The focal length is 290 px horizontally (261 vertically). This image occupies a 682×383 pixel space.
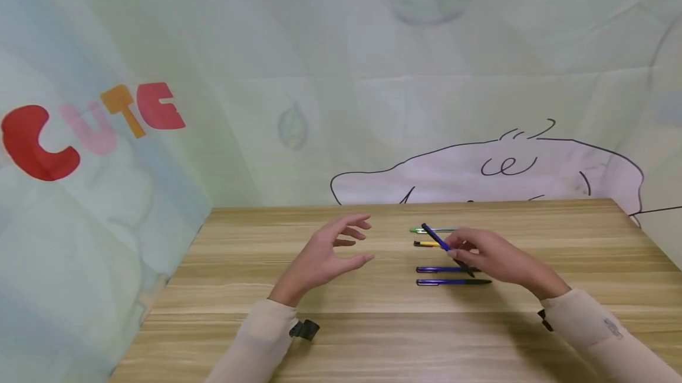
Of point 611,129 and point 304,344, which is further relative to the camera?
point 611,129

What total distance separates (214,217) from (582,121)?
0.84m

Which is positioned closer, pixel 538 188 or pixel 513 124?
pixel 513 124

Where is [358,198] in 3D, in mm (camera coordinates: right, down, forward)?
(46, 22, 724)

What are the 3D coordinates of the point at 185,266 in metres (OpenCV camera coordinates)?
(-0.327, 0.177, 0.624)

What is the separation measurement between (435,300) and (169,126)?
2.051ft

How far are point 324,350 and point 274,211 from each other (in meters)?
0.39

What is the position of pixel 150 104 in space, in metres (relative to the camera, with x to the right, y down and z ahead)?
(-0.349, -0.178, 0.560)

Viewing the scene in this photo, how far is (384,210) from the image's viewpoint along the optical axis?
0.70 metres

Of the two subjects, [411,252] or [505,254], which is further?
[411,252]

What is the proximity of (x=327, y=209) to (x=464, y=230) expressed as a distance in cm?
34.9

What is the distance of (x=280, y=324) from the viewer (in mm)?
373

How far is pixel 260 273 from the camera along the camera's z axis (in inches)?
23.18

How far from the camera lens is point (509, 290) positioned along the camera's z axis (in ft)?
1.66

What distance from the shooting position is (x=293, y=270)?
405 millimetres

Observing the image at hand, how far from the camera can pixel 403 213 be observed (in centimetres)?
68.8

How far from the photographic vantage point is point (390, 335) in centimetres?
46.8

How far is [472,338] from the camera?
44.8 centimetres

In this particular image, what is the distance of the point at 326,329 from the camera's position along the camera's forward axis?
18.89 inches

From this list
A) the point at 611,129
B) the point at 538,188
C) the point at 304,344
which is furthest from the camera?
the point at 538,188

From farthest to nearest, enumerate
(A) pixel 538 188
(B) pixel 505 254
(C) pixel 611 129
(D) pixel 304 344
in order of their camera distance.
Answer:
(A) pixel 538 188, (C) pixel 611 129, (D) pixel 304 344, (B) pixel 505 254

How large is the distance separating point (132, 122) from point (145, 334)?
407 mm

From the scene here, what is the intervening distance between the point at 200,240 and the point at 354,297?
39.1 cm
